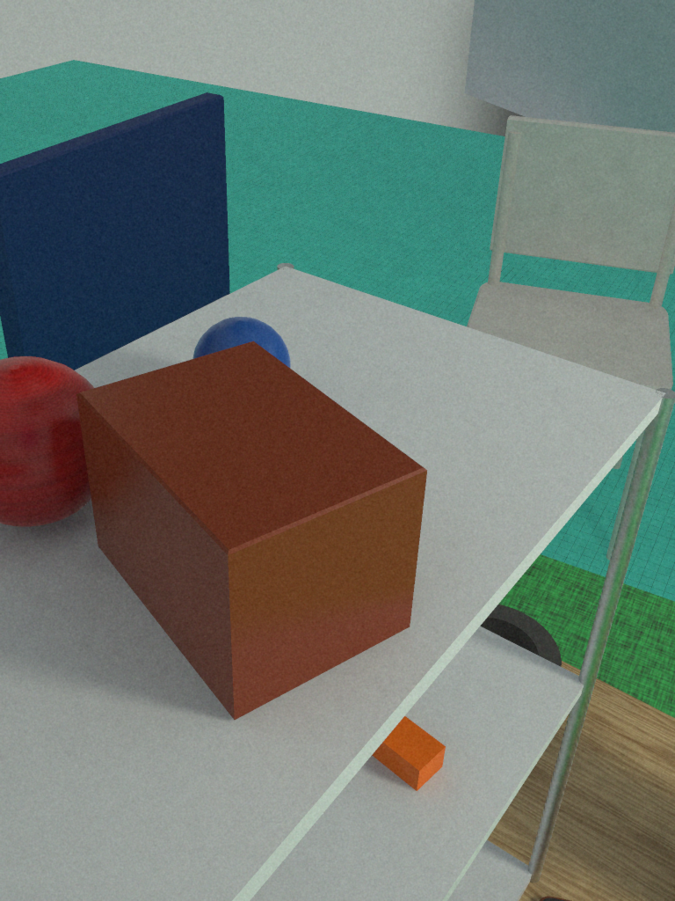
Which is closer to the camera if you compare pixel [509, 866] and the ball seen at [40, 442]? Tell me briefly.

It looks like the ball seen at [40, 442] is nearer.

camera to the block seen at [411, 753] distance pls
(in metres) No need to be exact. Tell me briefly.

The camera is 0.45 metres from the block seen at [411, 753].

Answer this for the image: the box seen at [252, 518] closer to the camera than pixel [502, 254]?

yes

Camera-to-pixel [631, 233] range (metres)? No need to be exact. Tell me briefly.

Around 2.09 metres.

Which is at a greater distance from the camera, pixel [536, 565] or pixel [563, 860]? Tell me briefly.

That's pixel [536, 565].

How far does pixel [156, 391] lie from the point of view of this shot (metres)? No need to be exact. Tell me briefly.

Estimated at 0.28 metres.

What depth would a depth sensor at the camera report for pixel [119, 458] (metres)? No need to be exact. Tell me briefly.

Roughly 0.26 metres from the viewpoint.

